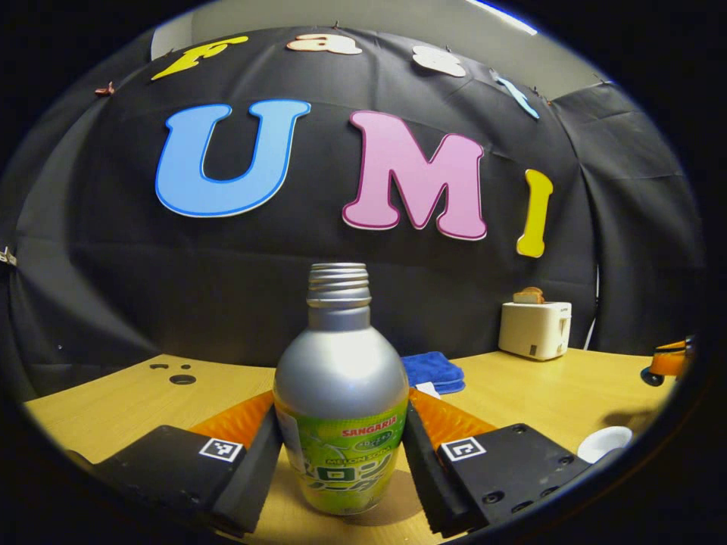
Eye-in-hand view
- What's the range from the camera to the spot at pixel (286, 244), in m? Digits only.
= 0.430
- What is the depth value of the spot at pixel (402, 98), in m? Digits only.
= 0.459
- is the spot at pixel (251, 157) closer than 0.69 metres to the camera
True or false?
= true
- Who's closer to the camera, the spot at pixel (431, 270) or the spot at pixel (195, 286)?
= spot at pixel (195, 286)
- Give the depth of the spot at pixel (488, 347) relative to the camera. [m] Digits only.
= 0.626
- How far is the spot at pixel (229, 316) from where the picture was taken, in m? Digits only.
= 0.422
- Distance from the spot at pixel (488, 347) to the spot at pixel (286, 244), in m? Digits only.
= 0.635
